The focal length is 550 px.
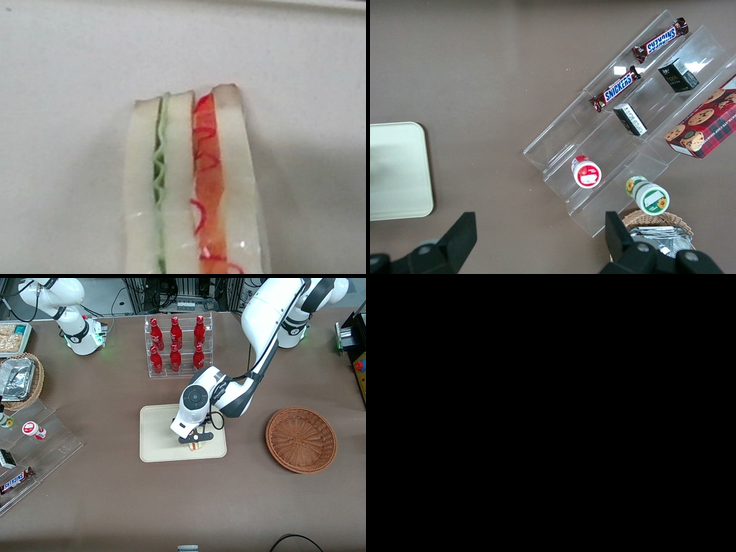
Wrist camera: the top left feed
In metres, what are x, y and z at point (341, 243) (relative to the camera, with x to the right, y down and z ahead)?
(0.075, 0.050, 0.247)

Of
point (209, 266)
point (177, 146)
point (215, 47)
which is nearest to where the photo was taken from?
point (209, 266)

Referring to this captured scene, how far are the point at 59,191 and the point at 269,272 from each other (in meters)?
0.105

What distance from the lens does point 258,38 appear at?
0.779ft

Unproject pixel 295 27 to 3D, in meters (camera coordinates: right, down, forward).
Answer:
(0.048, -0.046, 0.235)

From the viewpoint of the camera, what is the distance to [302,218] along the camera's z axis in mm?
247

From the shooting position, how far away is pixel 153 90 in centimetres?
24.4

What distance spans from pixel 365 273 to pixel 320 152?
6.4cm

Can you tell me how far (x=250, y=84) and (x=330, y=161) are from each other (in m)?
0.050

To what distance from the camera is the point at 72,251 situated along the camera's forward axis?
0.258 metres

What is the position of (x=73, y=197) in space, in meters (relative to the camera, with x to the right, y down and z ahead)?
(-0.050, 0.028, 0.254)

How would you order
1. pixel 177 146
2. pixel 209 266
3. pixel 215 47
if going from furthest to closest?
pixel 215 47, pixel 177 146, pixel 209 266

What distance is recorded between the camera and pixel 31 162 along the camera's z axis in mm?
253

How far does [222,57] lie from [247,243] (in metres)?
0.090

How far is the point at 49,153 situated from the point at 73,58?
0.043 metres

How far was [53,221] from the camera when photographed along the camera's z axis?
257 millimetres

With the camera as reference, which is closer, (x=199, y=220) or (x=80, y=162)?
(x=199, y=220)

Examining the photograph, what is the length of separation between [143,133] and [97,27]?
0.171 ft

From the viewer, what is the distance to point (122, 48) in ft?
0.797

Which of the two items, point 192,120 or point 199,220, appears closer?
point 199,220

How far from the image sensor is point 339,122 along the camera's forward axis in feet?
0.785

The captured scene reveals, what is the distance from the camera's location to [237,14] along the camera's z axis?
0.237 metres

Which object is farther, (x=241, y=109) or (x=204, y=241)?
(x=241, y=109)
